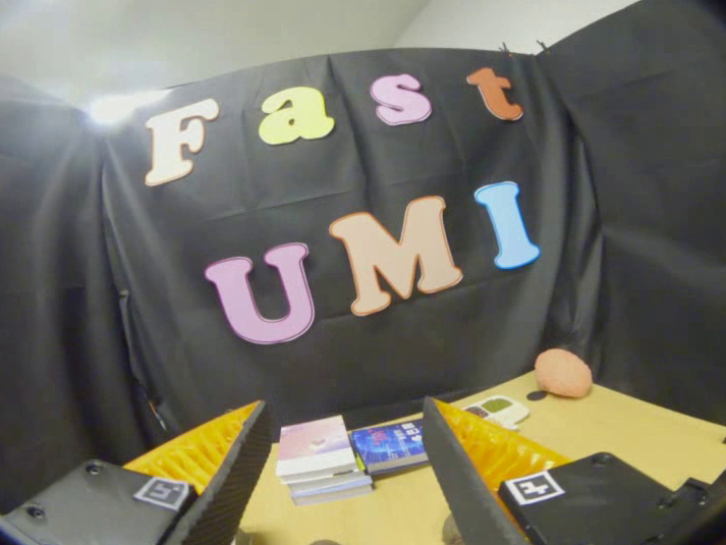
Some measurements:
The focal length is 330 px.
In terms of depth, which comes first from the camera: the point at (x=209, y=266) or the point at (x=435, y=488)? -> The closer one is the point at (x=435, y=488).
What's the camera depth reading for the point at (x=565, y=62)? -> Depth: 0.955 m.
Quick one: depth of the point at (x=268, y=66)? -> Its depth is about 0.950 m.
